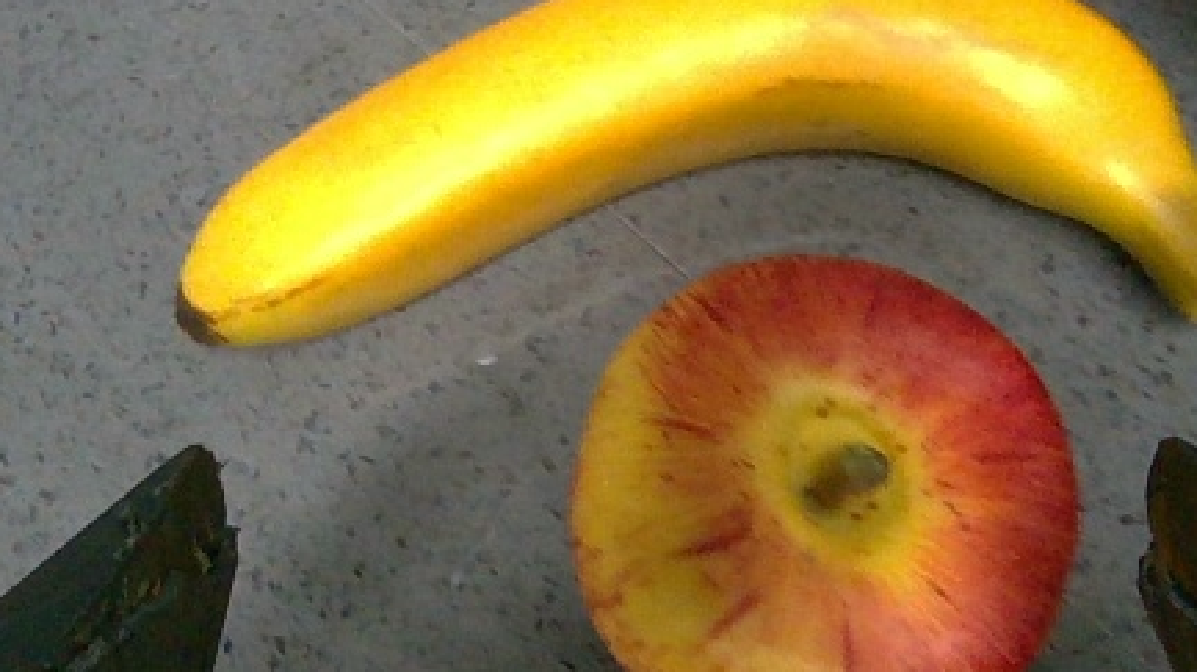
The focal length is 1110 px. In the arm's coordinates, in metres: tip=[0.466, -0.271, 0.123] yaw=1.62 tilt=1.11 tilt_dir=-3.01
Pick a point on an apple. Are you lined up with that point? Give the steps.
Apple: pixel (825, 493)
Spot straight below the gripper: (677, 561)
Gap right in the image ≈ 0.018 m
Gap up in the image ≈ 0.009 m
Image right, in the arm's axes = (cos(yaw), sin(yaw)) = (cos(1.62), sin(1.62)) = (-0.049, 0.999)
Image up, in the arm's axes = (-sin(yaw), cos(yaw)) = (-0.999, -0.049)
Move = gap right × image right + gap up × image up = 0.018 × (-0.049, 0.999) + 0.009 × (-0.999, -0.049) = (-0.010, 0.018) m
Goal = tip + move = (0.466, -0.271) + (-0.010, 0.018) = (0.456, -0.253) m
Distance to move = √((-0.010)² + 0.018²) = 0.021 m
Lined up (within 0.02 m)? 0.021 ≥ 0.02, so no
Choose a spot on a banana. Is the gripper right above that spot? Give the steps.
Banana: pixel (800, 42)
Spot straight below the gripper: (677, 561)
Gap right in the image ≈ 0.025 m
Gap up in the image ≈ 0.097 m
Image right, in the arm's axes = (cos(yaw), sin(yaw)) = (cos(1.62), sin(1.62)) = (-0.049, 0.999)
Image up, in the arm's axes = (-sin(yaw), cos(yaw)) = (-0.999, -0.049)
Move = gap right × image right + gap up × image up = 0.025 × (-0.049, 0.999) + 0.097 × (-0.999, -0.049) = (-0.098, 0.020) m
Goal = tip + move = (0.466, -0.271) + (-0.098, 0.020) = (0.368, -0.251) m
Distance to move = √((-0.098)² + 0.020²) = 0.100 m
Lined up (within 0.02 m)? 0.100 ≥ 0.02, so no
